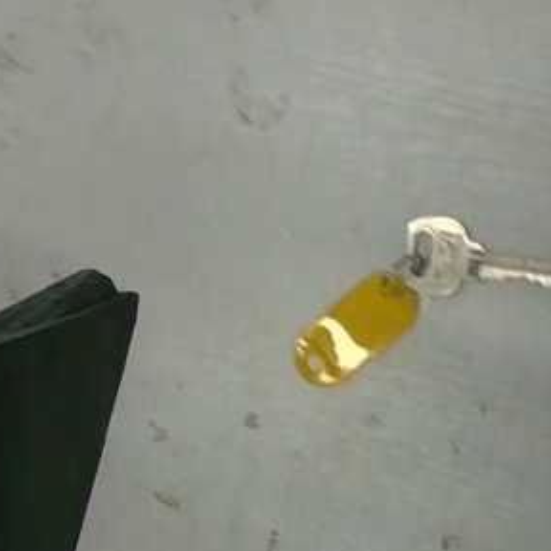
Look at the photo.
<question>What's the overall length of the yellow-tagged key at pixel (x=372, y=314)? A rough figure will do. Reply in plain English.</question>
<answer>From one end to the other, the yellow-tagged key at pixel (x=372, y=314) is roughly 49 millimetres.</answer>
